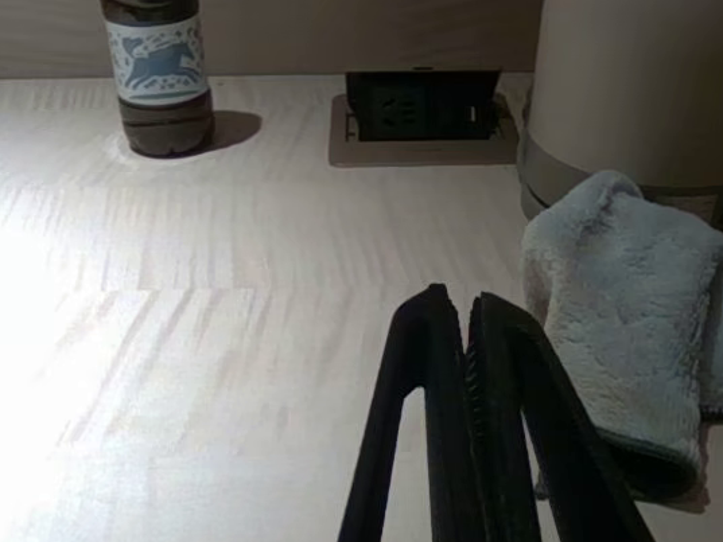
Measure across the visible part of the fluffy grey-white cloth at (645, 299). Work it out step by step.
Physical span ≈ 12.0 cm
Edges: (580, 184), (711, 414)
Apparent span = √((711 - 580)² + (414 - 184)²) = 265 px
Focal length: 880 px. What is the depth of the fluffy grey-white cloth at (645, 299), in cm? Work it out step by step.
Depth = focal length × physical span / apparent span = 880 × 12.0 / 265 = 39.8 cm
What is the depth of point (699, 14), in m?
0.417
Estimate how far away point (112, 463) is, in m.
0.373
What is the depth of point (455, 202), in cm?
55.8
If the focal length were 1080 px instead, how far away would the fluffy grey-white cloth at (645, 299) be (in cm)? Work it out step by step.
Depth = focal length × physical span / apparent span = 1080 × 12.0 / 265 = 48.9 cm
